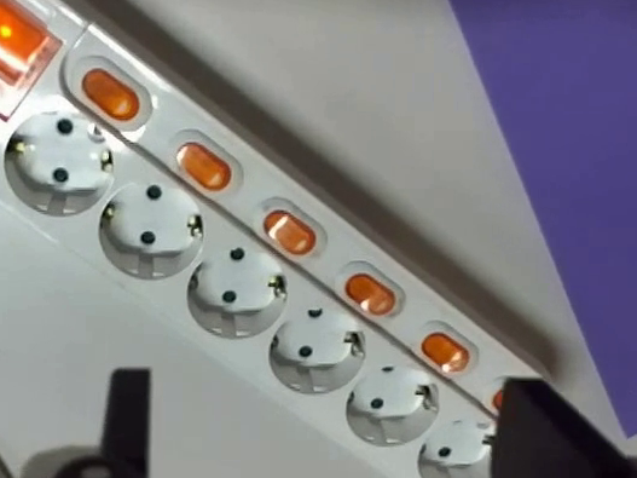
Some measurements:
1. What is the distance between the camera and the square orange rocker switch at <5, 36>? Tell me briefly.
Depth: 29.3 cm.
2. The square orange rocker switch at <5, 36> is how far from the spot at <254, 347>? Tell me briefly.
About 15.1 cm, straight-line.
3. From the camera's point of view, is the spot at <591, 455> or the flat purple sheet at <575, 180> farther away? Answer in a sentence.
I think the flat purple sheet at <575, 180>.
4. Let me know the depth of the spot at <200, 306>. Tell me briefly.
Somewhere near 35.6 cm.
5. Estimate the distance from the camera to the spot at <218, 361>. Tell me briefly.
Roughly 39.5 cm from the viewpoint.
6. Tell me how far it is between the spot at <569, 133> and the flat purple sheet at <575, 180>. Answer in a sentence.
They're about 2.1 cm apart.
7. Say which is nearer to the lens: the spot at <569, 133> or the spot at <18, 63>. Answer in a sentence.
I'd say the spot at <18, 63>.
8. At what distance from the camera does the spot at <254, 347> appear? Answer in a sentence.
Its depth is about 35.4 cm.
